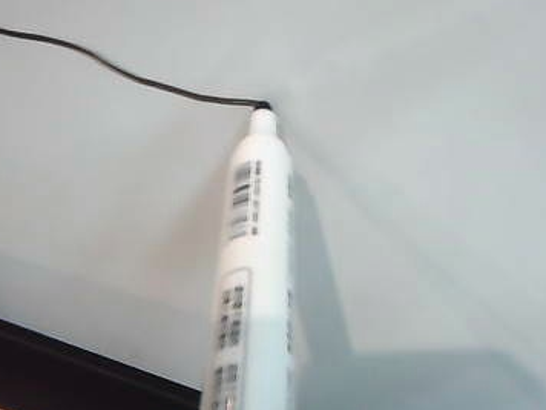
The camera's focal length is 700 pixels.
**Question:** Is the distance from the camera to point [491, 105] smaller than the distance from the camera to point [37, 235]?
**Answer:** yes

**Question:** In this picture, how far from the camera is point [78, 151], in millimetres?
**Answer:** 243 millimetres

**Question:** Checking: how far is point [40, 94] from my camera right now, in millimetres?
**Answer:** 233 millimetres

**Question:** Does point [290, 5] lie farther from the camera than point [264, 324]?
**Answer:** yes

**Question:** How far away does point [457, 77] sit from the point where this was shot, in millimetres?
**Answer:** 157 millimetres

